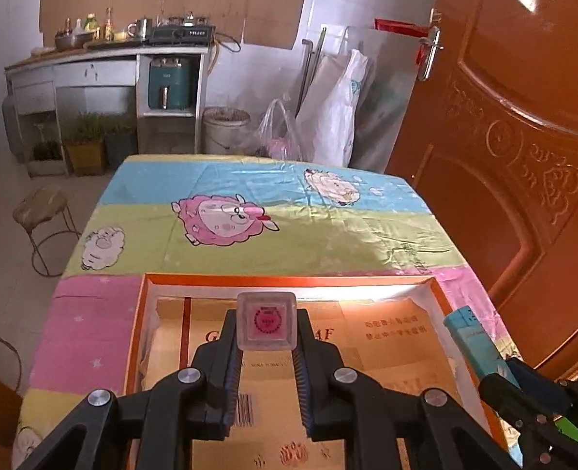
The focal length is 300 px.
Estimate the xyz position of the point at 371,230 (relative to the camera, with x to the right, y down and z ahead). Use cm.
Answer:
(11.7, -0.7, 41.0)

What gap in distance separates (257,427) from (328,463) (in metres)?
0.061

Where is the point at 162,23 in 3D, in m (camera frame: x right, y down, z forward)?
(-0.613, -1.077, 1.118)

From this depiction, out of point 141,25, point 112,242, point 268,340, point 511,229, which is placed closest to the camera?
point 268,340

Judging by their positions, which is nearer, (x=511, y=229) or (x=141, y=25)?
(x=511, y=229)

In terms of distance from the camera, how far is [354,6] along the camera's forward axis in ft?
4.918

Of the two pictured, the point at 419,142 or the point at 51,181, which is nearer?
the point at 419,142

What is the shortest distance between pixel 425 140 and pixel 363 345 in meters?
0.780

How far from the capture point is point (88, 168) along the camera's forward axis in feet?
4.661

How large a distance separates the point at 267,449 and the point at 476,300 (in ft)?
1.072

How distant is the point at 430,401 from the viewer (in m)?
0.064

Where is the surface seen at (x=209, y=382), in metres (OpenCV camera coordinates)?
(-0.022, 0.042, 0.075)

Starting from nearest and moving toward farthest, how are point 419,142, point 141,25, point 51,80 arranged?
point 419,142 → point 51,80 → point 141,25

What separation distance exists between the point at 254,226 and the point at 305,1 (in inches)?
72.27

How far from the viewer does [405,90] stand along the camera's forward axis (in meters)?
1.228

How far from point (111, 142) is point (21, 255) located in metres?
0.808

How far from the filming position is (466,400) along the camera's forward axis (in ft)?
0.717

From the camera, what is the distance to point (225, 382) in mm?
75

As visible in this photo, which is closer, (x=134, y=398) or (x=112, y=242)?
(x=134, y=398)

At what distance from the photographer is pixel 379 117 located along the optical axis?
140.1 cm

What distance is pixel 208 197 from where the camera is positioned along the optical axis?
39.5cm

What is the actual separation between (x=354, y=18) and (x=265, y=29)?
601 millimetres

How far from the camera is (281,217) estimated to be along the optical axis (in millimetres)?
390
